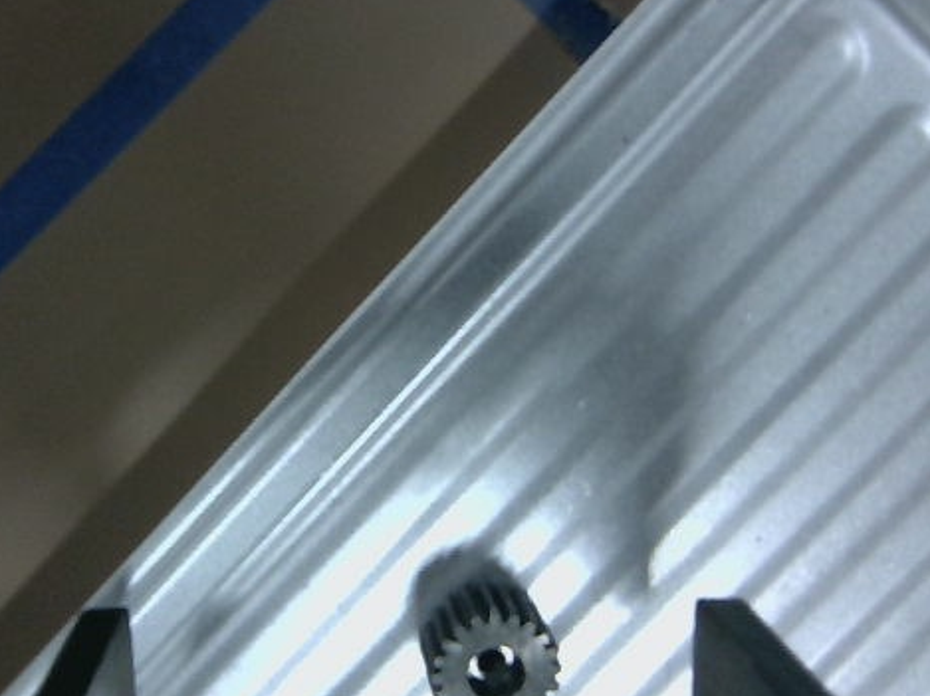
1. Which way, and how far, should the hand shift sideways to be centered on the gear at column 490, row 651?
Right 1.3 cm
